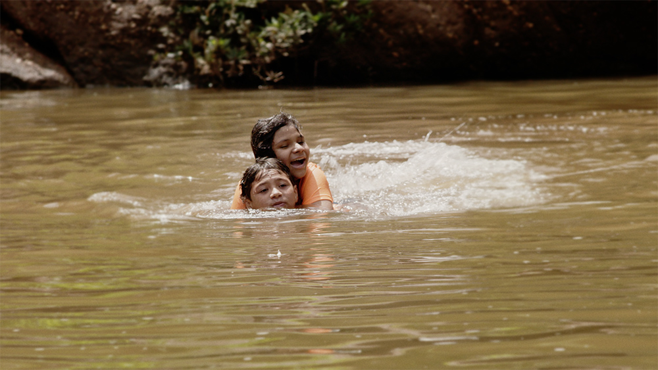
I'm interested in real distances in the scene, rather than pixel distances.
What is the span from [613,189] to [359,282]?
120 inches

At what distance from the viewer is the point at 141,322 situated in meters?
2.52

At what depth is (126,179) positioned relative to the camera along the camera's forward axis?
678cm

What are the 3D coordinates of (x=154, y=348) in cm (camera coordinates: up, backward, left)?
(-50, -223, 54)

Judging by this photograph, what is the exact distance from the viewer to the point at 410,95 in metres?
11.9

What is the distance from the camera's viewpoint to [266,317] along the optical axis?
250cm

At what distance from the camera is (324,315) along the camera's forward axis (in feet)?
8.16

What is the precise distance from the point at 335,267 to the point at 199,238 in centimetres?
136

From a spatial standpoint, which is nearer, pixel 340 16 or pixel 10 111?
pixel 10 111

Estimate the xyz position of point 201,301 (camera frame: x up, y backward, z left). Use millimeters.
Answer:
(-446, -2762, 484)

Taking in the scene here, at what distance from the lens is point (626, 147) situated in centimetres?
685

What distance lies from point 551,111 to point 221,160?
4.66 metres

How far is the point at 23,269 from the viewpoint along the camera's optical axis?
3.52m

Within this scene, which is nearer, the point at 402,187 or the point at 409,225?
the point at 409,225

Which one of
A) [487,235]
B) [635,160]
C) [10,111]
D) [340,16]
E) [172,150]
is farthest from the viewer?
[340,16]

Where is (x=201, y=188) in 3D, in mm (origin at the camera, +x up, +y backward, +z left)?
(-36, -6652, 1167)

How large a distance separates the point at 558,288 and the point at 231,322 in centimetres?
123

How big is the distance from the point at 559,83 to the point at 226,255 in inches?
421

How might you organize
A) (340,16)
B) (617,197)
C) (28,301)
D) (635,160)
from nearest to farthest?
(28,301)
(617,197)
(635,160)
(340,16)

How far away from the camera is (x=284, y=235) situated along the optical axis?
4320 mm

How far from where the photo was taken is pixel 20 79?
571 inches

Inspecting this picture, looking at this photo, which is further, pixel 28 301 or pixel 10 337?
pixel 28 301

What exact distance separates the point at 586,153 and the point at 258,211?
3.29 meters
